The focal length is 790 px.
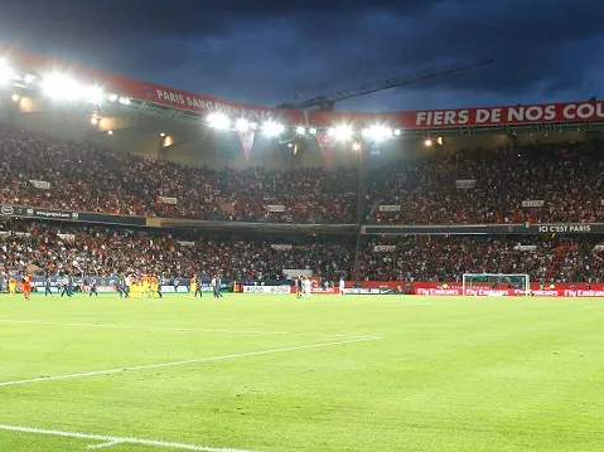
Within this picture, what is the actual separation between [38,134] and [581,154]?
160 ft

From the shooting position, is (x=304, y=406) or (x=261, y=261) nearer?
(x=304, y=406)

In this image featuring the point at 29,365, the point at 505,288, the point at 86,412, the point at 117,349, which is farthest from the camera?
the point at 505,288

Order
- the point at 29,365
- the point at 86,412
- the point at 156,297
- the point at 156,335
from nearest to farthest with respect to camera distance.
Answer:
the point at 86,412
the point at 29,365
the point at 156,335
the point at 156,297

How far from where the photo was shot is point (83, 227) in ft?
221

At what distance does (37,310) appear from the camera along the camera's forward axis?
98.2 ft

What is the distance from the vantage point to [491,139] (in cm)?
7834

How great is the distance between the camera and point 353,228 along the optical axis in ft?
253

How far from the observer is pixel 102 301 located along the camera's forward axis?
4034 cm

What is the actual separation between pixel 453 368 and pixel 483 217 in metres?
62.0

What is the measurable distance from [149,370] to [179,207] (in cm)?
6205

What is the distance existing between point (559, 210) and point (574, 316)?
44243 millimetres

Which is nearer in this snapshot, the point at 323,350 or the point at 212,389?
the point at 212,389

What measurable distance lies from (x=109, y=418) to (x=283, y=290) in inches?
2307

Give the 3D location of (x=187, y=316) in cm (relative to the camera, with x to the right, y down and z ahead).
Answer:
(-398, 315, 2731)

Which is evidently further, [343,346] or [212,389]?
[343,346]

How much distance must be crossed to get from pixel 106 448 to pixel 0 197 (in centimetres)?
5721

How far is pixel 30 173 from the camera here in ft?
209

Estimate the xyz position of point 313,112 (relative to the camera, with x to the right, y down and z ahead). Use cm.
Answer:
(101, -1039, 7304)

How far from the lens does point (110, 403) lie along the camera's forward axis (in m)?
8.92

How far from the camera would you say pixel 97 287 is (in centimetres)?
5691

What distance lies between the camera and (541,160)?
75438 millimetres

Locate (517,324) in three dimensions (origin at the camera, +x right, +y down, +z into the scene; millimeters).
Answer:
(6433, 2947, 24188)
